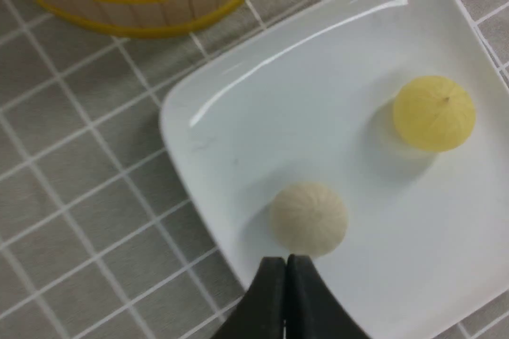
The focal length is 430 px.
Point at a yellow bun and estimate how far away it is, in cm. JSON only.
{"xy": [434, 113], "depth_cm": 28.6}
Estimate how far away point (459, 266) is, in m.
0.321
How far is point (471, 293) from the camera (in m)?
0.320
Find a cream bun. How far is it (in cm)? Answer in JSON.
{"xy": [309, 218], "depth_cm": 27.8}
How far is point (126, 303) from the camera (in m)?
0.297
